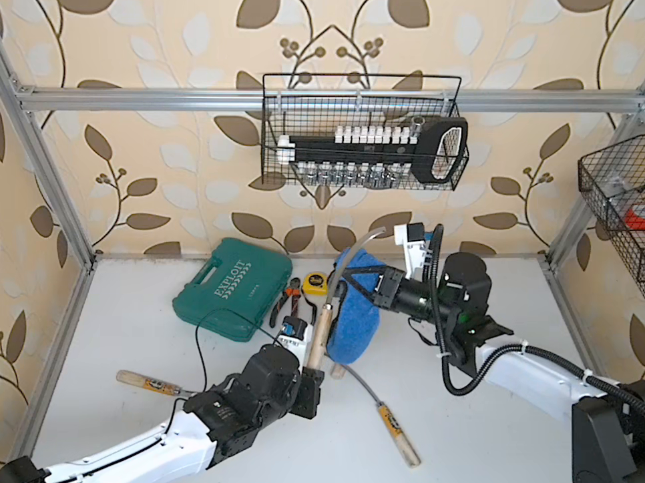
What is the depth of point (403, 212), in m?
1.161
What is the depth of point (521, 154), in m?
1.040
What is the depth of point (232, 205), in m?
1.146
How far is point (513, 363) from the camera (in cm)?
60.9
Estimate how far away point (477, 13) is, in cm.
83.1
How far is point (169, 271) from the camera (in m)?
1.220
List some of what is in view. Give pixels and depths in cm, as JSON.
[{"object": "green plastic tool case", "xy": [236, 293], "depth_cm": 109.1}, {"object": "red item in basket", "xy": [635, 221], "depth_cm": 82.6}, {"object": "black socket bit holder", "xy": [431, 151], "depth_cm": 85.3}]
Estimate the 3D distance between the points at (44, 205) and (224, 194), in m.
0.401
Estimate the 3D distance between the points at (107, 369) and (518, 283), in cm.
96.6
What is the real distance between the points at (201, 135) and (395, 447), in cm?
73.1
